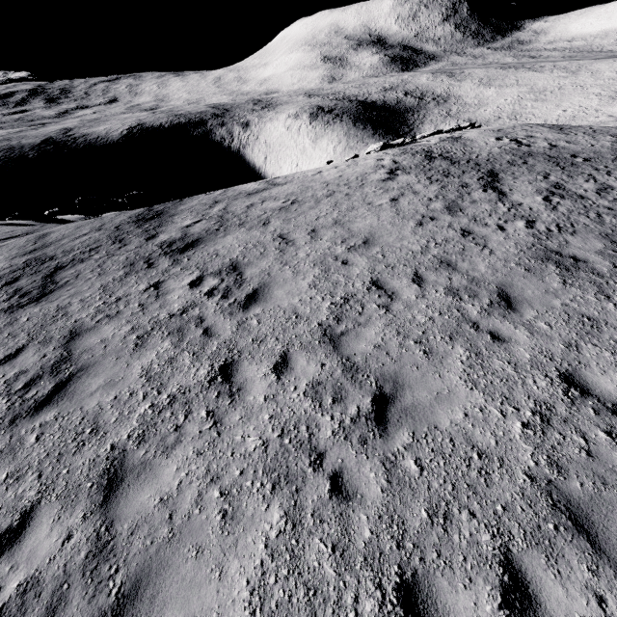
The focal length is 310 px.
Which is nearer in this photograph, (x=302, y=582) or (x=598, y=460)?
(x=302, y=582)

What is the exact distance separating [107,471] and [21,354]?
4.11 meters

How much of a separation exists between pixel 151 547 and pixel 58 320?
6.18 metres

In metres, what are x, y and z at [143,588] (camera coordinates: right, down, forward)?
(-1.79, 3.03, 3.33)

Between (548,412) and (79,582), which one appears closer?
(79,582)

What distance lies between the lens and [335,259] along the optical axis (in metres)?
8.73

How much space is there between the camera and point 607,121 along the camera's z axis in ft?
182

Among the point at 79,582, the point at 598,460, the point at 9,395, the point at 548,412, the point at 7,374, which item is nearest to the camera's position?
the point at 79,582

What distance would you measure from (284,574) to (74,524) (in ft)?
9.01

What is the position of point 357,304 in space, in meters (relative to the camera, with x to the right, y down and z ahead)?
(1.11, -0.10, 7.04)

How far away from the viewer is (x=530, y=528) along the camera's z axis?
349cm

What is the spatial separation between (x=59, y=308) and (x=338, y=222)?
28.1ft

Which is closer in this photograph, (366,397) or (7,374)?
(366,397)

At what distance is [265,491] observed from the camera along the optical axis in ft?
13.2

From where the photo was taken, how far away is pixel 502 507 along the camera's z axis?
3.68 m

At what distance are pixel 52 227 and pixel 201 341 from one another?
47.2 feet

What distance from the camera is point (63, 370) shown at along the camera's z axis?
239 inches

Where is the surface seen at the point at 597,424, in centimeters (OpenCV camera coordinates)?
(410, 165, 438)

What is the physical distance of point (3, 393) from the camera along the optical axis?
570cm

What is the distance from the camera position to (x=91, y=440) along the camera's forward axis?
480 centimetres

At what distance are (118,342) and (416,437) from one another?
6142 mm

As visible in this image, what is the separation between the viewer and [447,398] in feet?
16.1

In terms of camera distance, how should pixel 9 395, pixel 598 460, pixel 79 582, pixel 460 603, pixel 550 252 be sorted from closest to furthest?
pixel 460 603 → pixel 79 582 → pixel 598 460 → pixel 9 395 → pixel 550 252
